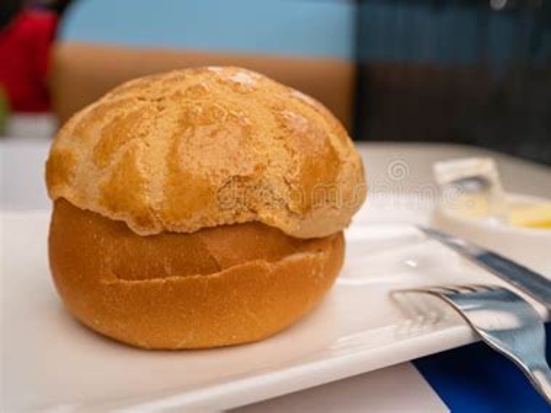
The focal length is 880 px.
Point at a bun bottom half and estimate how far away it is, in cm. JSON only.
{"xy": [188, 281], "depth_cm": 28.4}
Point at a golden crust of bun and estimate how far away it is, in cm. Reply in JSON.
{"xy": [210, 157], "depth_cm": 28.5}
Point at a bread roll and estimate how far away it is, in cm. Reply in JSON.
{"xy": [198, 210], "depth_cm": 28.0}
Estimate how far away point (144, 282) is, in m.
0.284
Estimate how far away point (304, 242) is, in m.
0.304
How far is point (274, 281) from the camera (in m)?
0.293
